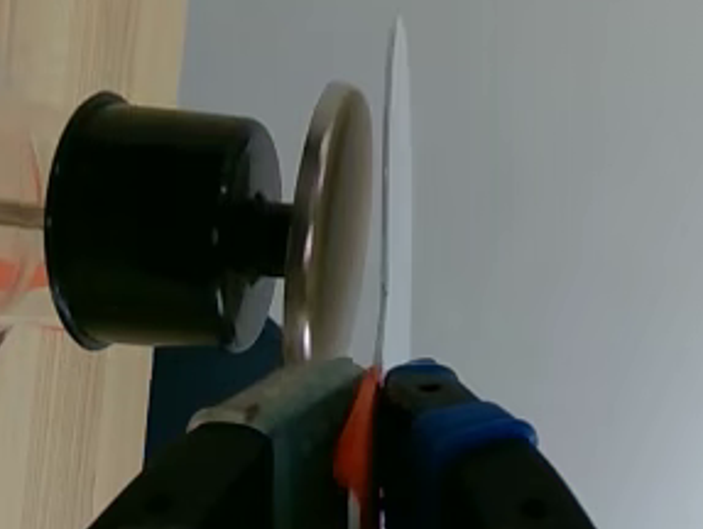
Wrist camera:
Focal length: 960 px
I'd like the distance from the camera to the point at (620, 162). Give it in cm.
117.0 centimeters
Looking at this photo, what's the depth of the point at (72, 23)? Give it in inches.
16.3 inches
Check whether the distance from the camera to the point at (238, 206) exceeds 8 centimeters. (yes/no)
yes
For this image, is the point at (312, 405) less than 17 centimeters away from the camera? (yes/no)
yes
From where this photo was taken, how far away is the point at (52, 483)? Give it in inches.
16.4 inches
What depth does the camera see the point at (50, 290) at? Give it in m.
0.143 meters
